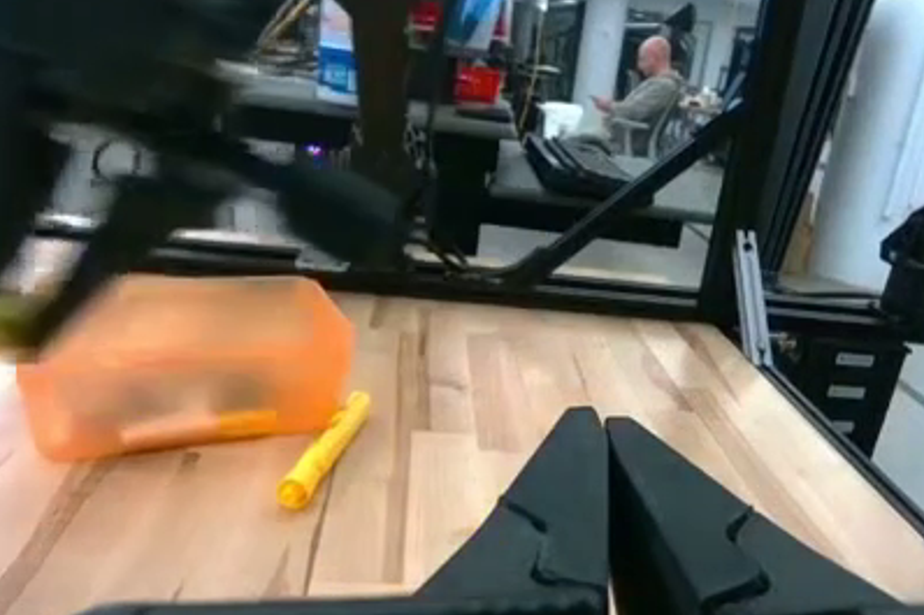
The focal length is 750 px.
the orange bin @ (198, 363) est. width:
9.7 centimetres
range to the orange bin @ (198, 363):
42.9 centimetres
